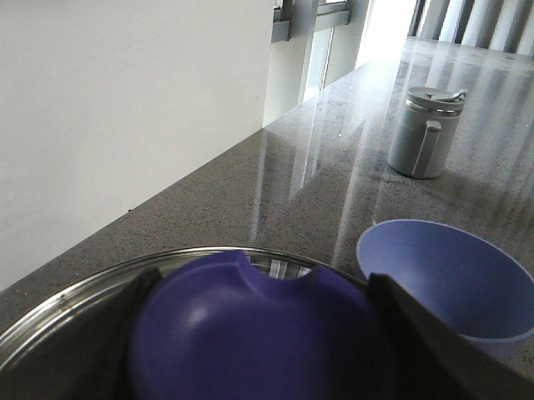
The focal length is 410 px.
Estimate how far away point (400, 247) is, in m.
0.384
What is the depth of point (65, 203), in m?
0.379
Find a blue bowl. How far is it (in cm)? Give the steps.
Location: (225, 331)
Endpoints: (135, 325), (380, 325)
Span in the image = 380 - 135 = 245 px
Actual span ~ 5.2 cm
Depth = focal length * actual span / span in the image = 410 * 5.2 / 245 = 8.7 cm
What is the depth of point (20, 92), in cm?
30.5
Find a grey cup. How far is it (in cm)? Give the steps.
Location: (421, 143)
Endpoints: (411, 177), (438, 89)
Span in the image = sqrt((438 - 411)**2 + (177 - 89)**2) = 92 px
Actual span ~ 14.2 cm
Depth = focal length * actual span / span in the image = 410 * 14.2 / 92 = 63.3 cm
